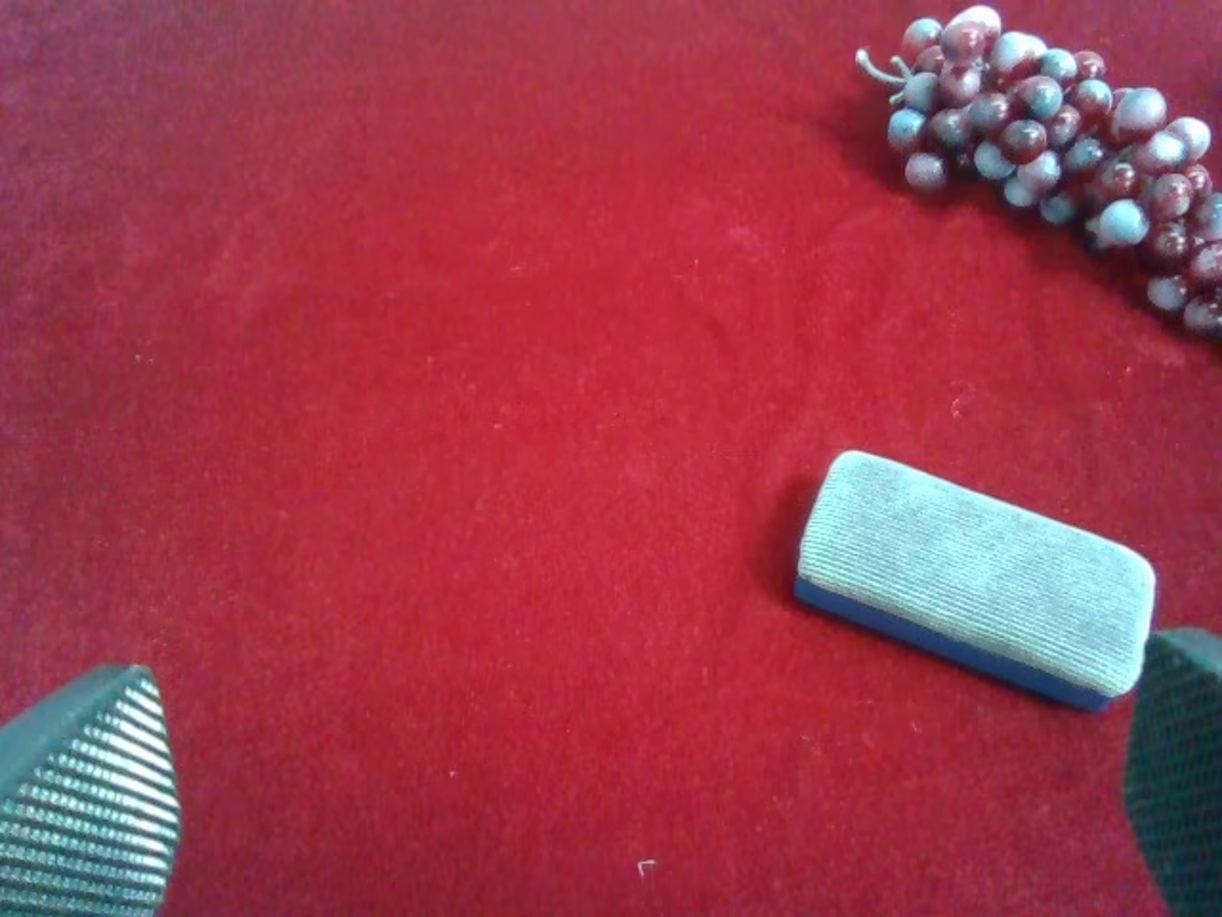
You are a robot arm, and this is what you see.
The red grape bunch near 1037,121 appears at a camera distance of 48.6 centimetres.
